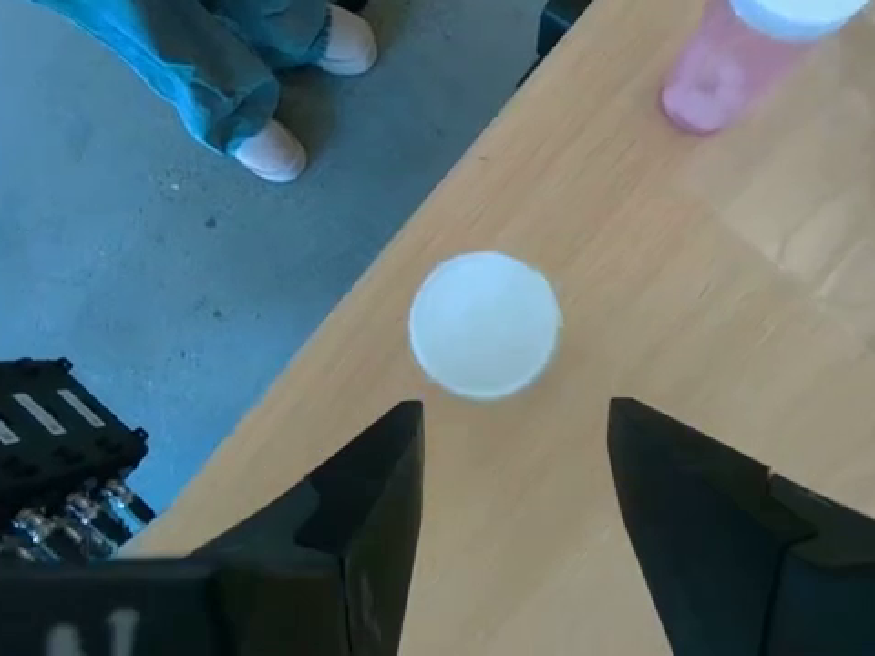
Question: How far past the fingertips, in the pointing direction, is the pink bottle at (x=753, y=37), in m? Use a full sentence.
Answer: Depth-wise, along the approach, the pink bottle at (x=753, y=37) lies in front of the fingers by 0.023 meters.

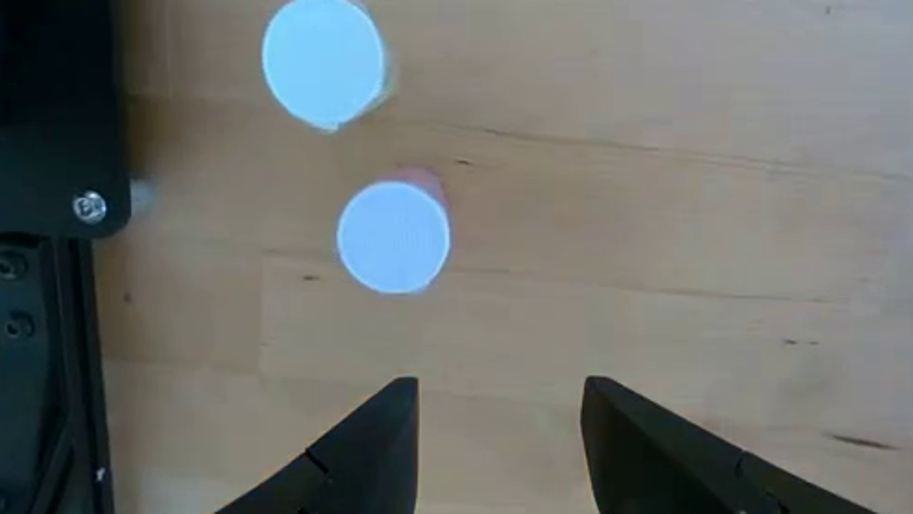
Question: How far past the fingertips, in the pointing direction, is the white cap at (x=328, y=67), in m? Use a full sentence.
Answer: Depth-wise, along the approach, the white cap at (x=328, y=67) lies in front of the fingers by 0.042 meters.

